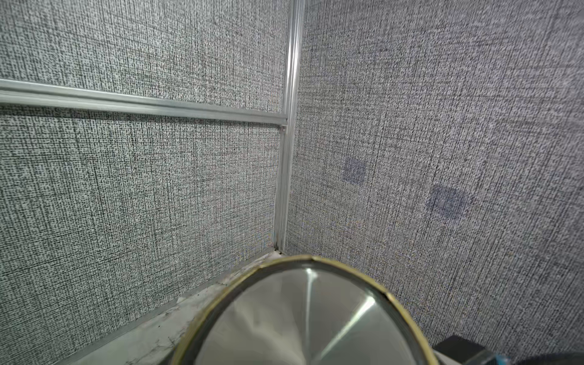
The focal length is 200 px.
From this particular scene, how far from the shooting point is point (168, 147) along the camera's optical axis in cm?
47.6

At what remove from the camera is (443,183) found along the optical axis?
46.3 cm

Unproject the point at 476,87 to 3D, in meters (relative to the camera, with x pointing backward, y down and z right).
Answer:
(-0.404, -0.184, 0.353)

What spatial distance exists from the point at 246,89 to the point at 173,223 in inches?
15.65

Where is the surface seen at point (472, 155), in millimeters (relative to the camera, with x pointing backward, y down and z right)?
(-425, -59, 363)

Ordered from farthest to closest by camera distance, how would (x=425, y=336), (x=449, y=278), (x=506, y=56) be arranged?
(x=425, y=336) → (x=449, y=278) → (x=506, y=56)

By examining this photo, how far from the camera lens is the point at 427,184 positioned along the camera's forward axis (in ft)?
1.589

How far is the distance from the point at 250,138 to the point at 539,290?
74.3 centimetres

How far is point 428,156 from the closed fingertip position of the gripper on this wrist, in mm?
498

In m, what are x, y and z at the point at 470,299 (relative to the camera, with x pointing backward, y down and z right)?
(-0.466, 0.243, 0.395)

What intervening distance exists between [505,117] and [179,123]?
2.230 feet

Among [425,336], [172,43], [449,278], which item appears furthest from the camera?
[425,336]

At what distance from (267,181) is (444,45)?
1.923 feet

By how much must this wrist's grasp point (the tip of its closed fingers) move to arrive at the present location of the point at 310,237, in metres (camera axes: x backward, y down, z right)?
(-0.649, 0.127, 0.043)

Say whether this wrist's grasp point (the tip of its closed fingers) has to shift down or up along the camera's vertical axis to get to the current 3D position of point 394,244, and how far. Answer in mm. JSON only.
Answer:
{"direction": "down", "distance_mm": 99}

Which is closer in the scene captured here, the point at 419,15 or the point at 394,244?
the point at 419,15

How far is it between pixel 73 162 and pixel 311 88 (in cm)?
58.2

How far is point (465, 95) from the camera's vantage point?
41.6 cm

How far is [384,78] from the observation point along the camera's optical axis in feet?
1.661

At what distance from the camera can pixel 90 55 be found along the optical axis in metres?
0.349

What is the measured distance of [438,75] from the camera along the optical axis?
1.439 feet

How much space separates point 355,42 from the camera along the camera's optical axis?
21.11 inches

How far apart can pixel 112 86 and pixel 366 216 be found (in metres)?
0.639

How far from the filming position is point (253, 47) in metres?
0.569

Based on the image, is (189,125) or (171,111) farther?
(189,125)

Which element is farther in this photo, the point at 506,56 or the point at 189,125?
the point at 189,125

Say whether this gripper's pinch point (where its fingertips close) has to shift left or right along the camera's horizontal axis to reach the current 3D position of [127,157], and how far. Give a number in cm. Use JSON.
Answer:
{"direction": "left", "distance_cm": 35.7}
